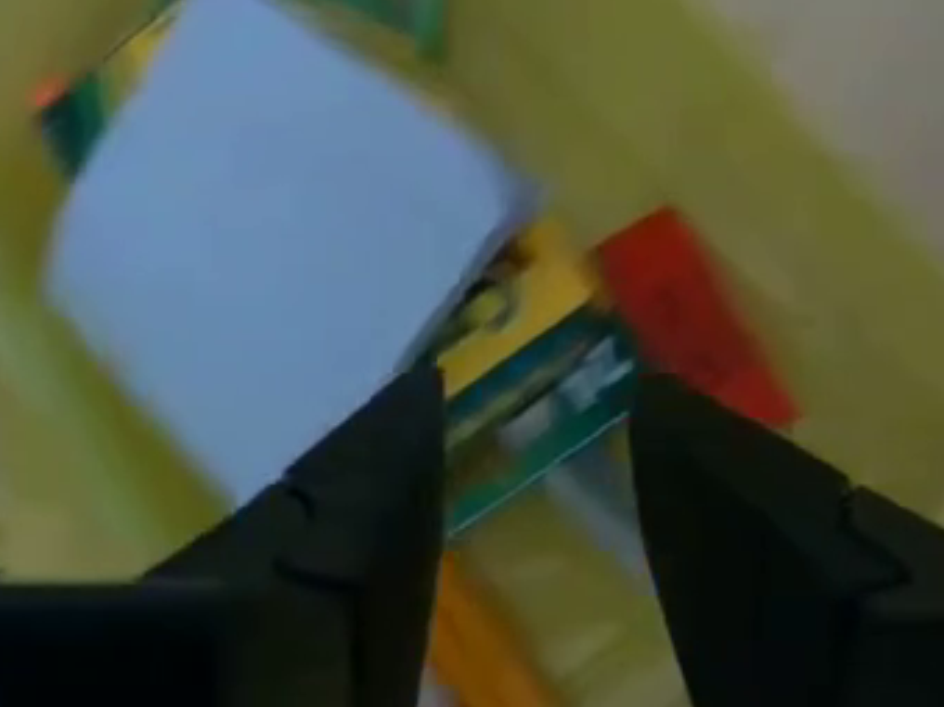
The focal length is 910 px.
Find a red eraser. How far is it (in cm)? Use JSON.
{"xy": [683, 310], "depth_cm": 18.1}
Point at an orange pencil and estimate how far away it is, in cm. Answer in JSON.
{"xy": [474, 669], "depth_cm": 18.6}
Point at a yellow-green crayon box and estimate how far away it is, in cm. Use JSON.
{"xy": [530, 377], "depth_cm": 16.9}
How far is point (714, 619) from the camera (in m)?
0.080
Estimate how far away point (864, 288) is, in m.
0.199
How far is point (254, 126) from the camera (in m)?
0.170
